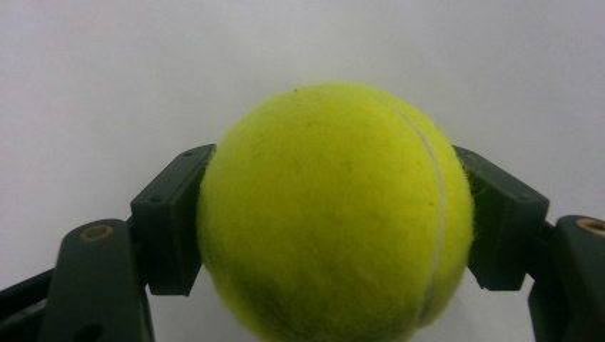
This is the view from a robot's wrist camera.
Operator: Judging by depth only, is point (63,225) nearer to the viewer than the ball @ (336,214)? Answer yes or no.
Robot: no
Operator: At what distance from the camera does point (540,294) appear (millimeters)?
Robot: 69 mm
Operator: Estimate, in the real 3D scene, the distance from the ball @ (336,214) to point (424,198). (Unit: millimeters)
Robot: 19 mm
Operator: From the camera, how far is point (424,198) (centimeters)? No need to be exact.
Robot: 6 cm
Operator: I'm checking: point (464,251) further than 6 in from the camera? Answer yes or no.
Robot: no
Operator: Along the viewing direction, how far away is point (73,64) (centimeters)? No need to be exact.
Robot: 13 cm
